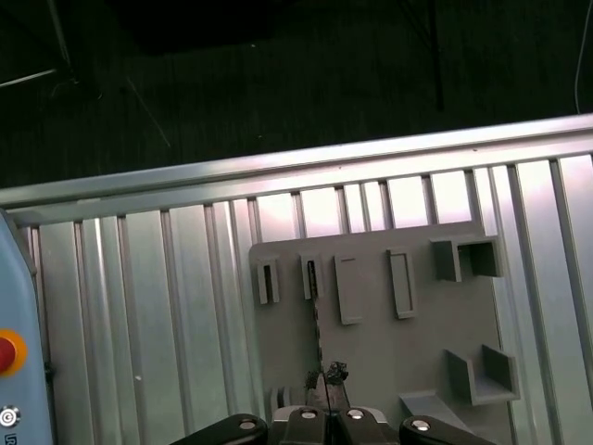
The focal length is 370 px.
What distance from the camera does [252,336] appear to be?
32.2cm

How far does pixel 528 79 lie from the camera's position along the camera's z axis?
1.13m

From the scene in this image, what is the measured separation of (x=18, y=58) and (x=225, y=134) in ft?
2.29

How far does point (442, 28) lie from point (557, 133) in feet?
3.27

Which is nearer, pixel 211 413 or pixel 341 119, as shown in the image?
pixel 211 413

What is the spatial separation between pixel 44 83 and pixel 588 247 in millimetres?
1395

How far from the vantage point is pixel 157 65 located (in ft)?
3.73

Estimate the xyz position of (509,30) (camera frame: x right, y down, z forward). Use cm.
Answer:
(67.4, -62.1, 114.2)

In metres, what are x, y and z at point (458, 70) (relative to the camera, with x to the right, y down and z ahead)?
(0.506, -0.486, 1.131)

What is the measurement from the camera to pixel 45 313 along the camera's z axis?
1.068 feet

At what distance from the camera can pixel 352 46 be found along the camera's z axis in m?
1.14

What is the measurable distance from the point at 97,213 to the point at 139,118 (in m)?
0.91

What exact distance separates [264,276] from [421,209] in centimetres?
15.3

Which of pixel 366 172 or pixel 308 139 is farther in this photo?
pixel 308 139

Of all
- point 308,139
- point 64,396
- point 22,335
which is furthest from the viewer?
point 308,139

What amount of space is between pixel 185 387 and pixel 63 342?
11.5cm

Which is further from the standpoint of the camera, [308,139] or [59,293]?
[308,139]

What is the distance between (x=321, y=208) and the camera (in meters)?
0.33

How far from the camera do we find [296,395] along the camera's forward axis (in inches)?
12.17

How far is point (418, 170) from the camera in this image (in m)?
0.33

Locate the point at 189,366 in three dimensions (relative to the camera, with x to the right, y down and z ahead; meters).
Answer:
(-0.093, 0.122, 0.321)

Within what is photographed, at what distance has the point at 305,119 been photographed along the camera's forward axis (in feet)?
3.67

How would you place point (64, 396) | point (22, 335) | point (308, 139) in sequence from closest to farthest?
point (22, 335) < point (64, 396) < point (308, 139)
